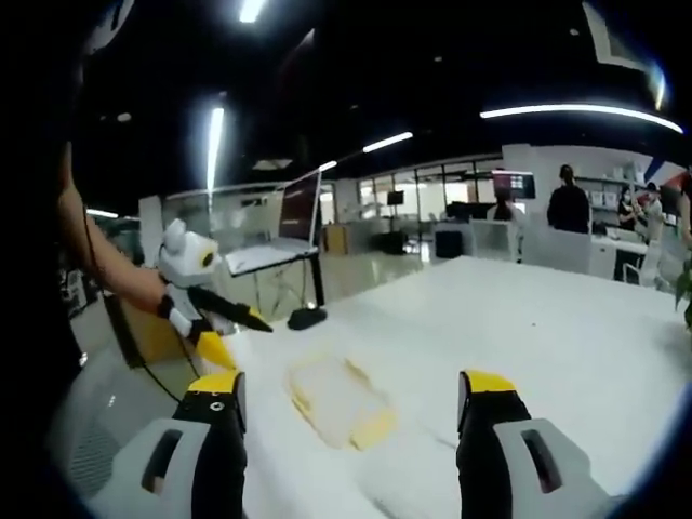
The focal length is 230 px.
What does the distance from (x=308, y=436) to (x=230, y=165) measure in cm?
530.3

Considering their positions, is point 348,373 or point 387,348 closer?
point 348,373

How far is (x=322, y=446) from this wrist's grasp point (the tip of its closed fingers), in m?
0.181

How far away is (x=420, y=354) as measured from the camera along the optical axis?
14.92 inches

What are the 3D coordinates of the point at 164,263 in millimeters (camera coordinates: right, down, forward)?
(-237, -4, 223)

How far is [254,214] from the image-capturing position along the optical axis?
16.328ft

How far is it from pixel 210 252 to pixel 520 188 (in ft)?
11.379

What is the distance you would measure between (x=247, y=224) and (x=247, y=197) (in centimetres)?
66.3

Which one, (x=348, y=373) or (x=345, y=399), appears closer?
(x=345, y=399)

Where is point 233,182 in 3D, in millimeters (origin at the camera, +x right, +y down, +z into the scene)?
(-2900, -2095, 4878)

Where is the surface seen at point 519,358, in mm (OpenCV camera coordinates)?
(299, 162, 299)

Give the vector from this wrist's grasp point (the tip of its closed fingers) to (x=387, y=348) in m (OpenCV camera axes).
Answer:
(0.060, 0.100, 0.282)

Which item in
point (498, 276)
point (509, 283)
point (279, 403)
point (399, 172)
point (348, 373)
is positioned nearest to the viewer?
point (279, 403)

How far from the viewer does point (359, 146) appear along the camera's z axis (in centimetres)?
467.8

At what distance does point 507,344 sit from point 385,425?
28.8cm

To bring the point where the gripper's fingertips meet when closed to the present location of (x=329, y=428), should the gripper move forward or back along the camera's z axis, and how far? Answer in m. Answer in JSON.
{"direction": "forward", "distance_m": 0.107}

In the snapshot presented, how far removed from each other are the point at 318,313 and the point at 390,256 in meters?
4.378

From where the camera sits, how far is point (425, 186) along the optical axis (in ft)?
16.482

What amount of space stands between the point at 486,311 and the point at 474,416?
1.721 feet

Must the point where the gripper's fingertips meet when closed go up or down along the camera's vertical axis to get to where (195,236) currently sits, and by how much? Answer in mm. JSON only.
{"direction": "up", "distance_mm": 96}

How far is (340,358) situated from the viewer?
392 mm

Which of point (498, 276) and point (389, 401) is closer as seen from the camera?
point (389, 401)

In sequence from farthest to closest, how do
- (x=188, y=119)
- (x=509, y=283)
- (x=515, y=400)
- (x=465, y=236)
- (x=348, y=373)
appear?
(x=465, y=236) > (x=188, y=119) > (x=509, y=283) > (x=348, y=373) > (x=515, y=400)

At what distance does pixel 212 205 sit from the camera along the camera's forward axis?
14.989ft

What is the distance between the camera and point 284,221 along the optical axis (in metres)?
0.869

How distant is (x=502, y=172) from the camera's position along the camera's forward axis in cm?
248.6

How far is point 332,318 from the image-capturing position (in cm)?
55.7
